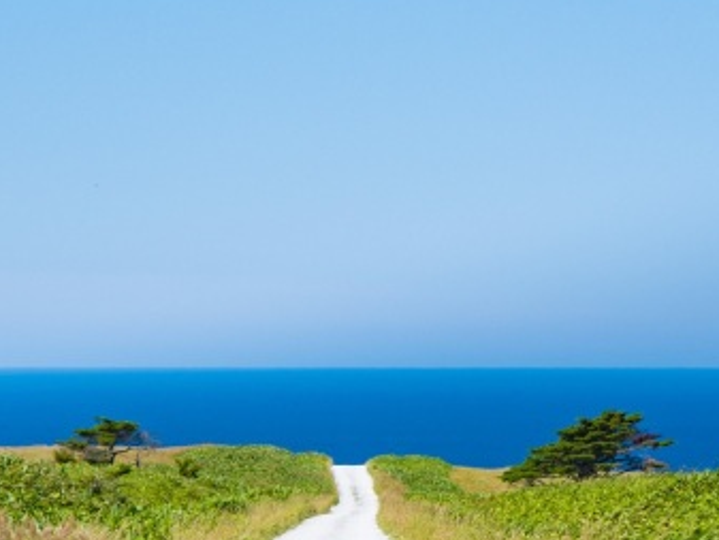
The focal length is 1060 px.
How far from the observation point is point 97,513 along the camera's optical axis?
24523mm

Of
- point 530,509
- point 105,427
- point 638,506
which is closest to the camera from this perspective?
point 638,506

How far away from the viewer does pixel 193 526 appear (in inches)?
1003

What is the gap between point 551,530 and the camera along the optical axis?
21.3 metres

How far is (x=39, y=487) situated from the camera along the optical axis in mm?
28566

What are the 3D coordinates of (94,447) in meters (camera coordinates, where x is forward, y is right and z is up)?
(75.45, -18.96, -12.72)

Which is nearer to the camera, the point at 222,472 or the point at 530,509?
the point at 530,509

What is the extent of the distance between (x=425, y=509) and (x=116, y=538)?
2312cm

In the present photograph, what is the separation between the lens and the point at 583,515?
933 inches

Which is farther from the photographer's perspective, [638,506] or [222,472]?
[222,472]

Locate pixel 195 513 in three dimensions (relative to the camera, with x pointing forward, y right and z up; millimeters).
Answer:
(31083, -4860, -7205)

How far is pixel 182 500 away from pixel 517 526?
2470cm

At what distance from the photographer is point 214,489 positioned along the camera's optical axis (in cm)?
5448

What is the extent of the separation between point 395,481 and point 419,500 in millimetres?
31232

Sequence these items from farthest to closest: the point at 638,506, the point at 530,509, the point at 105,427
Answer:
the point at 105,427 > the point at 530,509 > the point at 638,506

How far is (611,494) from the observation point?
29942 mm

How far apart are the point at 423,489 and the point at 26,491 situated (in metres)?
50.0

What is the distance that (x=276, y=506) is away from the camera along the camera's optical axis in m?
43.9

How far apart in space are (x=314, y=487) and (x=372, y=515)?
2053cm

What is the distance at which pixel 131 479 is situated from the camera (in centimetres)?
5147

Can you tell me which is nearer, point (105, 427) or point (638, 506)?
point (638, 506)

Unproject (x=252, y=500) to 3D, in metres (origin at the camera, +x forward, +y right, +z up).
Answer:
(45.08, -4.57, -9.89)

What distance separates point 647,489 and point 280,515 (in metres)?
16.2
